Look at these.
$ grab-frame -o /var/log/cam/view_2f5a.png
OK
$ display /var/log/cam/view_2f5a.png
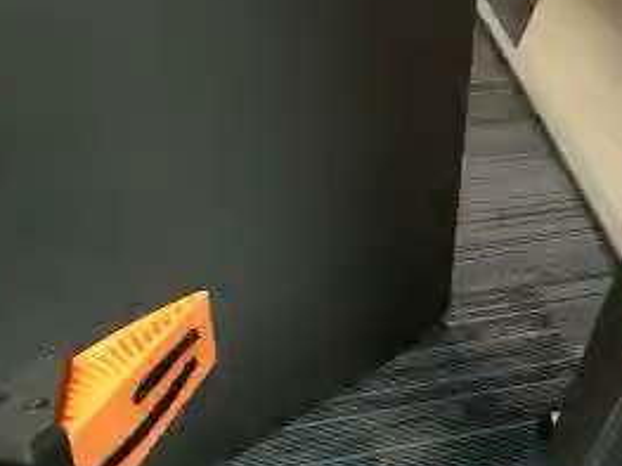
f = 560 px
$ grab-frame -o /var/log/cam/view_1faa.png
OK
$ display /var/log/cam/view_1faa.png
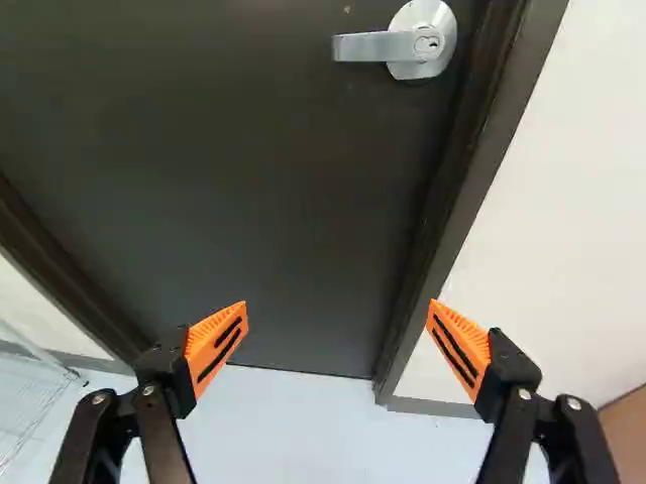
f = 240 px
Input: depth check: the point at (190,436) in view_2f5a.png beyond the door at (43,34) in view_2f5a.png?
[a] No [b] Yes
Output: [b]
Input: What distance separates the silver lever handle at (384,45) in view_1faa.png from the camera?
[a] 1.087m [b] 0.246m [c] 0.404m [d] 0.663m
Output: [b]
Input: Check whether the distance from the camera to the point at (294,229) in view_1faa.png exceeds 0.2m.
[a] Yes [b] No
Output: [a]
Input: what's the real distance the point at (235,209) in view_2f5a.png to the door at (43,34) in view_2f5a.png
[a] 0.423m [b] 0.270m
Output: [b]
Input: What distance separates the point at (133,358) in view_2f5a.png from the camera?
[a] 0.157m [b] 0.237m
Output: [a]
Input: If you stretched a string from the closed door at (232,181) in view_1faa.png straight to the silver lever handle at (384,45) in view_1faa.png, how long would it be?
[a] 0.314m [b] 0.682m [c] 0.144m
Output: [a]
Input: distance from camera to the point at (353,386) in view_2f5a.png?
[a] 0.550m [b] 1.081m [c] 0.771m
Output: [b]
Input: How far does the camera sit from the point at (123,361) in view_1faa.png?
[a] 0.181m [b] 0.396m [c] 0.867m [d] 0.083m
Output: [c]
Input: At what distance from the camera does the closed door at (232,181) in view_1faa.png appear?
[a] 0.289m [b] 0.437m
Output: [b]
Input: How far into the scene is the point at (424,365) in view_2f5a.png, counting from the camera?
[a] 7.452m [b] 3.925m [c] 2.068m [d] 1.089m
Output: [d]
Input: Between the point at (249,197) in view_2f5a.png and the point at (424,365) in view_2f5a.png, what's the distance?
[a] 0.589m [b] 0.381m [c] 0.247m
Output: [a]
